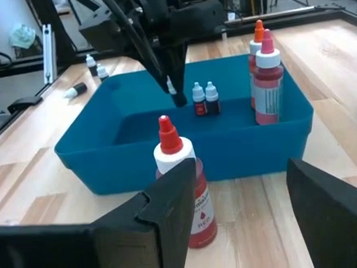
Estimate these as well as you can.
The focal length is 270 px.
Quick one: lateral offset from the jaws to the white cap at [183, 192]? left 2.0 centimeters
